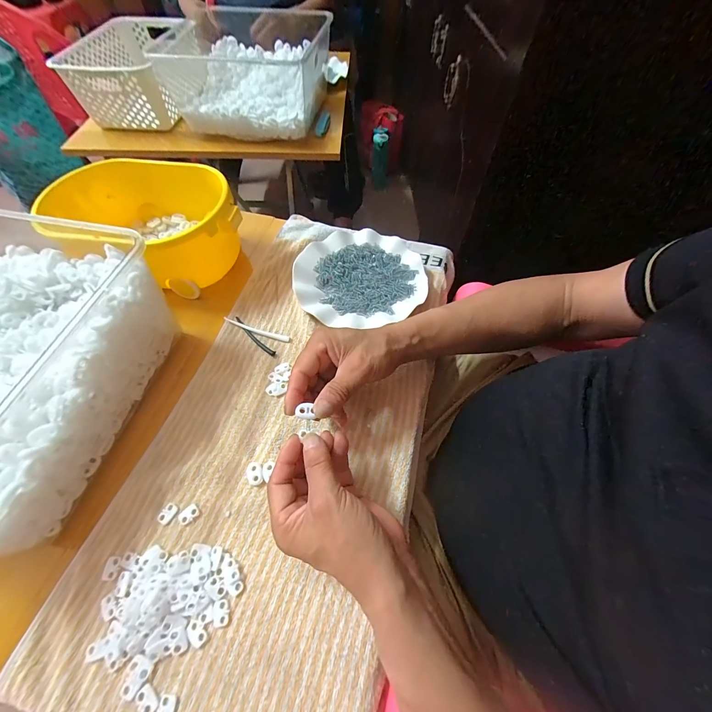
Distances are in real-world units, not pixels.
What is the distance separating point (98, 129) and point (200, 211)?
474 mm

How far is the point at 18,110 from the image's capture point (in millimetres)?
854

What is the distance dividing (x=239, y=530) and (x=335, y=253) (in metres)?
0.371

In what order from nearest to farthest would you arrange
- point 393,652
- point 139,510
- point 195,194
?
point 393,652, point 139,510, point 195,194

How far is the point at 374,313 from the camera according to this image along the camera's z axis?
0.409 metres

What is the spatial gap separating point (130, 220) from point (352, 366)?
1.567 feet

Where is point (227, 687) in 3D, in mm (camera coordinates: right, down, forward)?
(-102, 261, 241)

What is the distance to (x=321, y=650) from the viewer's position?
25.2 cm

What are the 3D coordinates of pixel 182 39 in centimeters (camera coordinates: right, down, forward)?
(-41.0, -74.8, 72.2)

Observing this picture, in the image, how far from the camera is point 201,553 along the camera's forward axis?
282mm

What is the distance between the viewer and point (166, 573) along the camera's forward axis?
0.272 m

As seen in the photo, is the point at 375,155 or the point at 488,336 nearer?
the point at 488,336

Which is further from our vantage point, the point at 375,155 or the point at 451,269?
the point at 375,155

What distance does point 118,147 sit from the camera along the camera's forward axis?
0.692 metres

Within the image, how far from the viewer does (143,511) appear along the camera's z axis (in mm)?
303

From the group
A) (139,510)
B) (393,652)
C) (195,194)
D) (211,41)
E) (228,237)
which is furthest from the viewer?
(211,41)

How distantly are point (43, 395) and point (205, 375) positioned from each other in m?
0.141

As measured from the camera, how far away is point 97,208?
0.466 metres

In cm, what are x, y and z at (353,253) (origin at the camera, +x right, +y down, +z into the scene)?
(-0.4, -15.5, 46.0)

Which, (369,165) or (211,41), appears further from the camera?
(369,165)

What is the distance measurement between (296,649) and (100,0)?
98.32 inches

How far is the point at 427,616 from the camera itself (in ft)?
0.699

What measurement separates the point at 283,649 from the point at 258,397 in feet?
0.753
